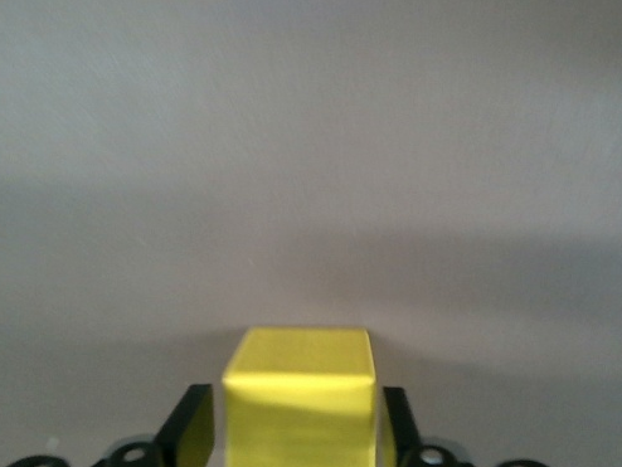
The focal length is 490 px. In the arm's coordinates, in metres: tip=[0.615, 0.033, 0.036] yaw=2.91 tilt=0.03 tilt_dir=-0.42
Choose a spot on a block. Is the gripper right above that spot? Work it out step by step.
Block: at (302, 437)
Spot straight below the gripper: (299, 413)
Gap right in the picture: about 0.003 m
Gap up in the picture: about -0.002 m
Picture right, in the arm's axes = (cos(yaw), sin(yaw)) = (cos(2.91), sin(2.91)) = (-0.973, 0.230)
Picture up, in the arm's axes = (-sin(yaw), cos(yaw)) = (-0.230, -0.973)
Move = gap right * picture right + gap up * picture up = 0.003 * (-0.973, 0.230) + (-0.002) * (-0.230, -0.973) = (-0.002, 0.003) m
Target = tip + move = (0.615, 0.033) + (-0.002, 0.003) = (0.613, 0.036) m
Length of the move = sqrt((-0.002)^2 + 0.003^2) = 0.004 m
Lined up (within 0.02 m)? 0.004 < 0.02, so yes
